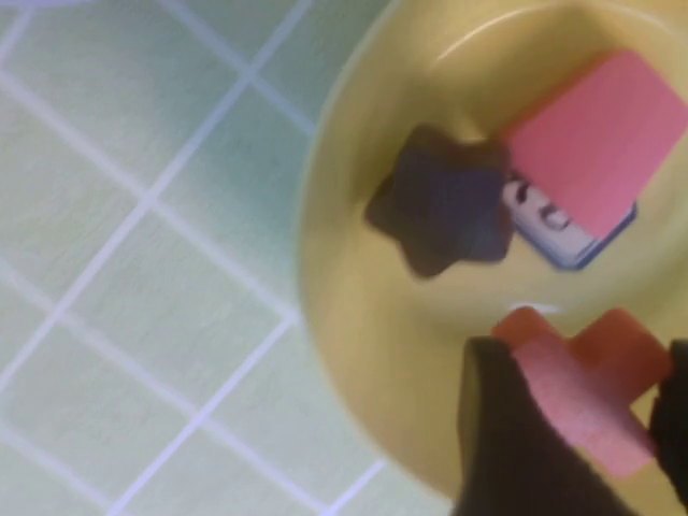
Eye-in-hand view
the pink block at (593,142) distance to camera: 15.1 centimetres
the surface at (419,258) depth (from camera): 15.3 centimetres
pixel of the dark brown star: (446,202)
